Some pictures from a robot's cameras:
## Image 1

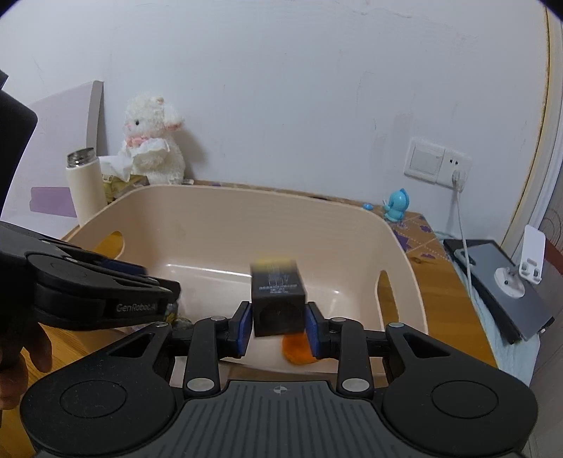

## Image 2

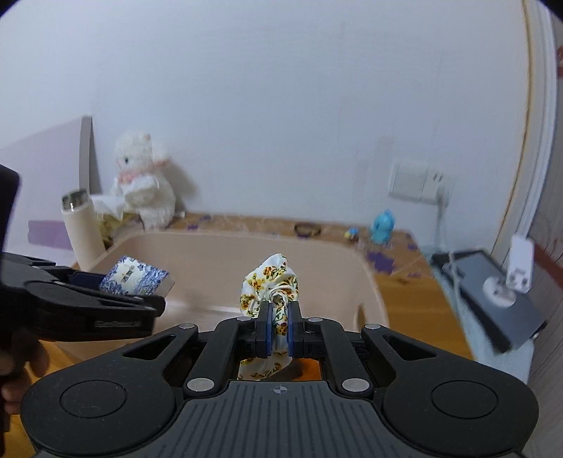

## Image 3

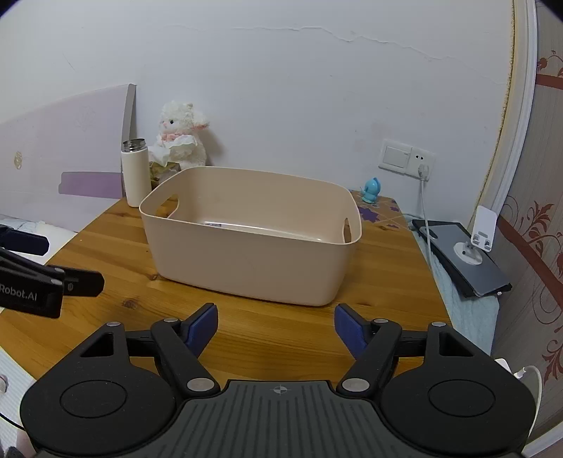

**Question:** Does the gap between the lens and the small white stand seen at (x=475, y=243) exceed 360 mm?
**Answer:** Yes

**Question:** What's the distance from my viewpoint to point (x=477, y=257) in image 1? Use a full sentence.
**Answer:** The range from the camera to point (x=477, y=257) in image 1 is 492 mm.

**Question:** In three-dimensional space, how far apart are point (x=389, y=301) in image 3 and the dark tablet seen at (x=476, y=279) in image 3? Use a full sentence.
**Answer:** The estimated distance from the dark tablet seen at (x=476, y=279) in image 3 to point (x=389, y=301) in image 3 is 342 mm.

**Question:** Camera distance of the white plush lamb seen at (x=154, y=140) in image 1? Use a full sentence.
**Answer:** The image puts the white plush lamb seen at (x=154, y=140) in image 1 at a depth of 455 mm.

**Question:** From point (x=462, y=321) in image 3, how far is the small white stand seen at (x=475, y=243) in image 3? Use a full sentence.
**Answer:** Point (x=462, y=321) in image 3 and the small white stand seen at (x=475, y=243) in image 3 sit about 193 mm from each other.

